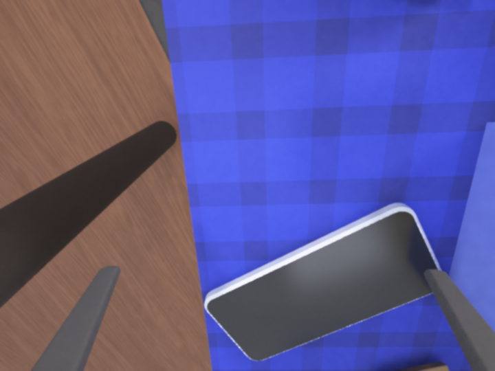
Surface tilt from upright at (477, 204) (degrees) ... 0
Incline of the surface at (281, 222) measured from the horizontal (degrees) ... 0
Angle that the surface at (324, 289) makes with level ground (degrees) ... 0
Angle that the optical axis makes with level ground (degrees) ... 67
